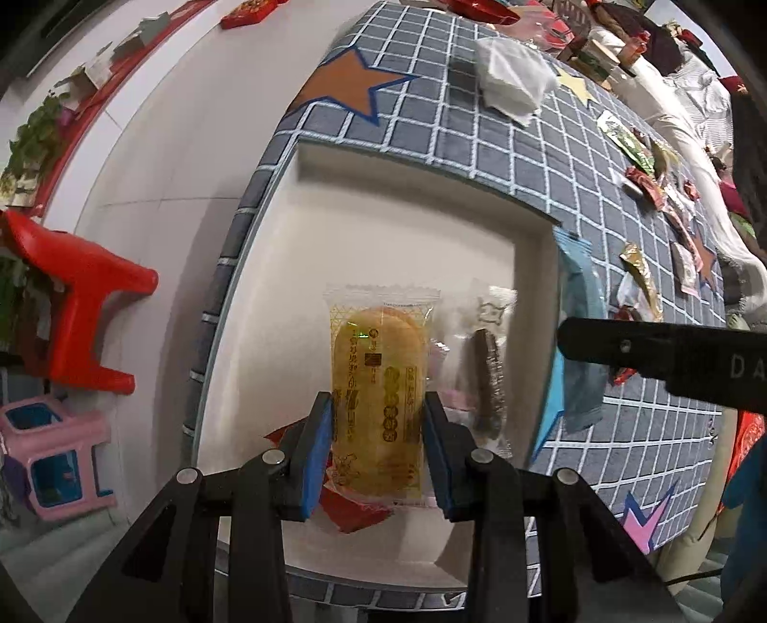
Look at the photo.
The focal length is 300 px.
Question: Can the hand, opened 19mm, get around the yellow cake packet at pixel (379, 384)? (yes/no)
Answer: No

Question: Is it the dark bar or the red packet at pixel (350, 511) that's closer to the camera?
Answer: That's the red packet.

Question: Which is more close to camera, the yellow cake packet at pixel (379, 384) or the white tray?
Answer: The yellow cake packet, it seems.

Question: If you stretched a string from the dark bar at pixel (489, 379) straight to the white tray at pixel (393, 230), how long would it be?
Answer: roughly 128mm

